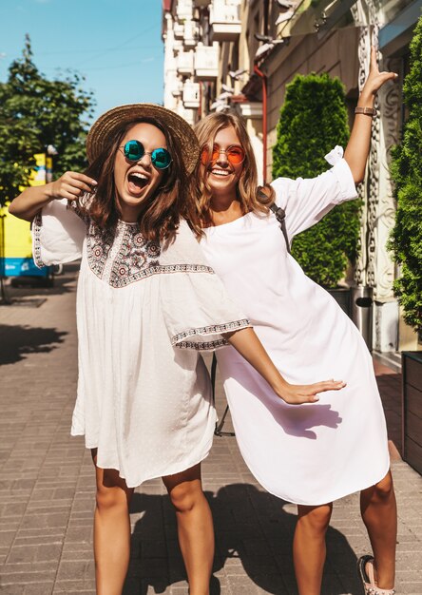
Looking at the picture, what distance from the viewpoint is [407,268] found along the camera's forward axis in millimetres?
4918

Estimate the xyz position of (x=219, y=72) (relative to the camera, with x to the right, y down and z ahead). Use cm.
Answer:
(33, -923, 3192)

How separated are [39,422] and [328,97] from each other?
19.9 ft

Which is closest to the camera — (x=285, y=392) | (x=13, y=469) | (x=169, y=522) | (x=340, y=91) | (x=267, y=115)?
(x=285, y=392)

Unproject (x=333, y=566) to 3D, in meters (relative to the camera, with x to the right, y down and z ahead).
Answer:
(0.59, 1.31, 3.79)

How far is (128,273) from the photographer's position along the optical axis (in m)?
2.80

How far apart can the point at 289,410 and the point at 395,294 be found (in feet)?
8.51

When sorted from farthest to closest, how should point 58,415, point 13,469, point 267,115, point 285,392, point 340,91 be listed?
point 267,115, point 340,91, point 58,415, point 13,469, point 285,392

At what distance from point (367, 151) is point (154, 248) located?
3.22 ft

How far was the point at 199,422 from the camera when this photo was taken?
2.97 m

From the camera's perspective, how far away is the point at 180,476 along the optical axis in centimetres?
296

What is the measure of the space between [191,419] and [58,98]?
2369 cm

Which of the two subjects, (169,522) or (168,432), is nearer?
(168,432)

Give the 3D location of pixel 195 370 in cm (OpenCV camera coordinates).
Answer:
(-6, 27, 289)

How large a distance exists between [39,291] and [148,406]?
2095 centimetres

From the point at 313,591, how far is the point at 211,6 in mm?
25181

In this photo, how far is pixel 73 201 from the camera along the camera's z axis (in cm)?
285

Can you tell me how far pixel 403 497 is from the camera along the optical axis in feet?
15.8

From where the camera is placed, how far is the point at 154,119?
285 cm

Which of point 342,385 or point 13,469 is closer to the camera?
point 342,385

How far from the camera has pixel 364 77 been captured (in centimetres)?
1064

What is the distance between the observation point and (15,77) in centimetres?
2481

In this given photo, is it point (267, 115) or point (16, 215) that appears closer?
point (16, 215)
